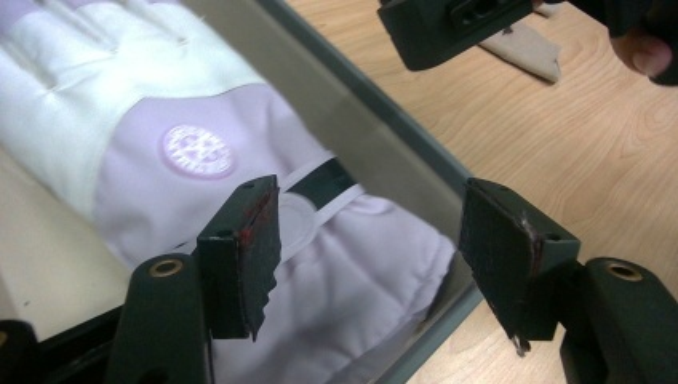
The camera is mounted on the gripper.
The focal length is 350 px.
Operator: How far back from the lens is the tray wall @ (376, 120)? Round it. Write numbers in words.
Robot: Eighteen centimetres
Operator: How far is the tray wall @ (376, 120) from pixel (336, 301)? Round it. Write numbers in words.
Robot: Nine centimetres
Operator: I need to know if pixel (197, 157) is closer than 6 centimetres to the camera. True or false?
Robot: False
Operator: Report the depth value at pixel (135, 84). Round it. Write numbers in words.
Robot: Fifteen centimetres
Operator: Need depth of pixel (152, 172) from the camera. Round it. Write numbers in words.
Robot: Thirteen centimetres
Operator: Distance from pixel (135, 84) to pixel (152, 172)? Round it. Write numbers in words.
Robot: Four centimetres
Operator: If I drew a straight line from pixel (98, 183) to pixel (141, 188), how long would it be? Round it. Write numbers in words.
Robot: Two centimetres
